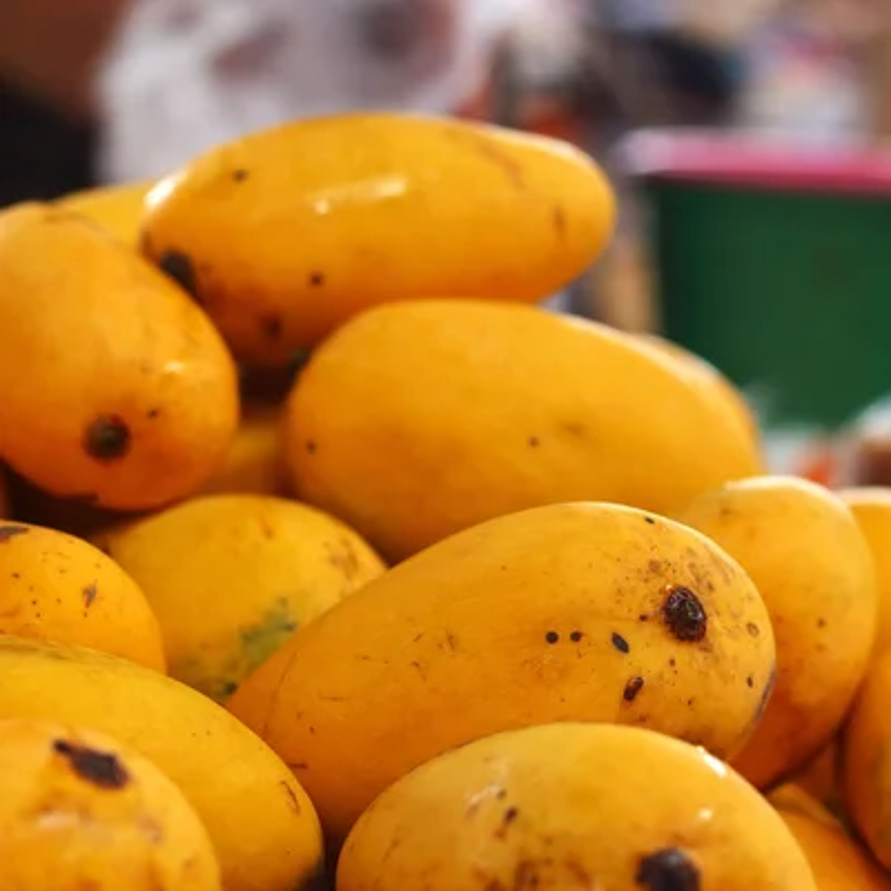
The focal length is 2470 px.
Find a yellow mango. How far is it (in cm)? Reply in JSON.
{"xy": [517, 651], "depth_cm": 59.3}
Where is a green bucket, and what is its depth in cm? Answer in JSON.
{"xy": [823, 257], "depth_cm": 139.8}
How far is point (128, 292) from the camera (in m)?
0.654
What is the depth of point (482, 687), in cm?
59.2
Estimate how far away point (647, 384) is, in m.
0.687
